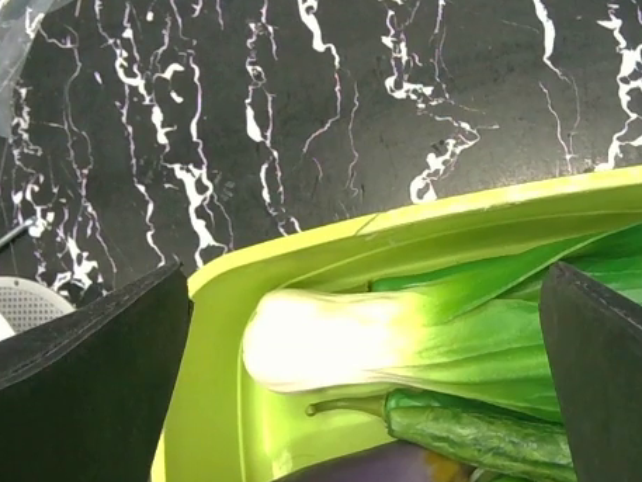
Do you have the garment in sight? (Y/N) N
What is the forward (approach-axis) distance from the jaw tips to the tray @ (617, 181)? 96 millimeters
